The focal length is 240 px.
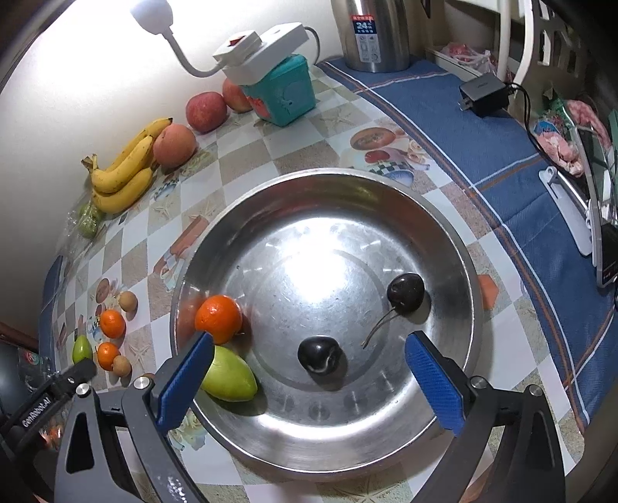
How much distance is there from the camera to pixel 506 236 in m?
0.15

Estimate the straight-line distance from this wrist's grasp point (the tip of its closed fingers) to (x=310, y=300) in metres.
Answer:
0.06

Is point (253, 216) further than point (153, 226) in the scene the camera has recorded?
No

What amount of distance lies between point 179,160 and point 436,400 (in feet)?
1.31

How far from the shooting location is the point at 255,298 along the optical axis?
198 mm

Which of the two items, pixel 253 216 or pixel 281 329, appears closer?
pixel 281 329

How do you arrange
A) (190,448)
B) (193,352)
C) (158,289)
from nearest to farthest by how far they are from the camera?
(193,352) < (190,448) < (158,289)

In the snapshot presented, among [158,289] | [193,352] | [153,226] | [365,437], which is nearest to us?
[193,352]

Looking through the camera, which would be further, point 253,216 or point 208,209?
point 208,209

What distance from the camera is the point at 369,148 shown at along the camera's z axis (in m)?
0.23

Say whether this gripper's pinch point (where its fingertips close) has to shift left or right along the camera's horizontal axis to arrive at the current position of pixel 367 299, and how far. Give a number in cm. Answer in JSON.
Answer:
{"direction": "right", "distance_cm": 4.4}

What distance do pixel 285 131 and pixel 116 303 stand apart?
334 mm

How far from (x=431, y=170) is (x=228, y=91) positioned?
0.33 metres

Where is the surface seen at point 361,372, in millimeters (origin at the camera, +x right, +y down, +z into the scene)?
(38, 76, 154)

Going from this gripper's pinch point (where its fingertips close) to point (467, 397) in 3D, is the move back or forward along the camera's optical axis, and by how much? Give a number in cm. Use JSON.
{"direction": "back", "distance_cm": 7.3}

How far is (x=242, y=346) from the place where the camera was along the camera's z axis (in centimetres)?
18.4

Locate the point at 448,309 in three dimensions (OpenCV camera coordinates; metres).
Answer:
(0.097, 0.030, 0.141)

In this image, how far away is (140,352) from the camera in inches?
8.32

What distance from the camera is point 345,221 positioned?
0.20 meters

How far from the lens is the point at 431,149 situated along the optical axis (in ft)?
0.68

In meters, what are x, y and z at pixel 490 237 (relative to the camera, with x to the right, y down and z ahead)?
(0.157, -0.024, 0.159)

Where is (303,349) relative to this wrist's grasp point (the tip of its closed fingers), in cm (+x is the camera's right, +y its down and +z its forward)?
(-0.4, 1.9, 2.3)

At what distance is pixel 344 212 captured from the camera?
0.20m

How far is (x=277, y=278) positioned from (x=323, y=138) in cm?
17.2

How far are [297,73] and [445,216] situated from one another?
9.33 inches

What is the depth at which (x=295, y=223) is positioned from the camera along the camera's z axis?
0.21 metres

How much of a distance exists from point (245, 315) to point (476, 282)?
7.01 inches
